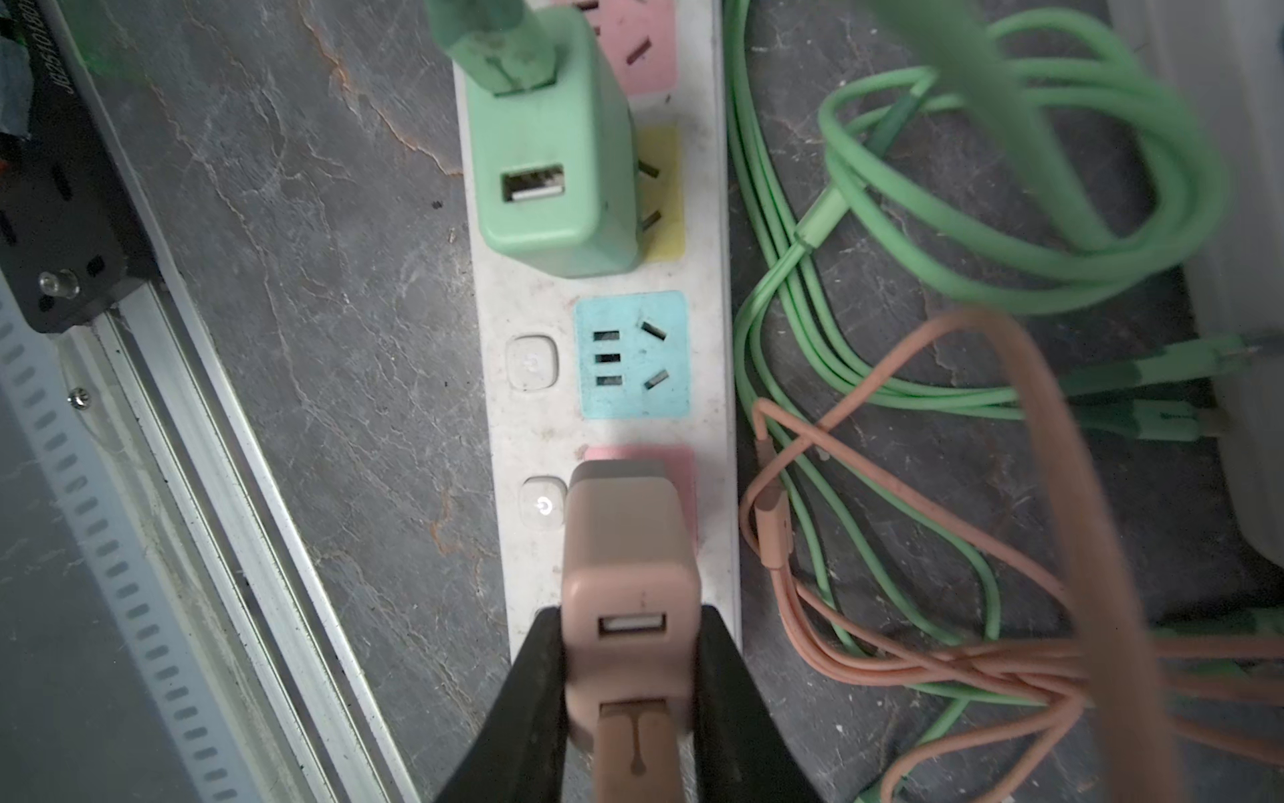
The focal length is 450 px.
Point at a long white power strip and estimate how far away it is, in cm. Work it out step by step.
Position in the image: (572, 405)
Endpoints: (480, 331), (730, 319)
Size in the image = √((730 - 480)² + (331 - 319)²) = 250 px
True size ≈ 7.6 cm
Depth = focal length · true size / size in the image = 450 · 7.6 / 250 = 13.7 cm
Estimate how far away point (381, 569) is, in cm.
19.6
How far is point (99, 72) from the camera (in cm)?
19.1
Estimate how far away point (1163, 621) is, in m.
0.142
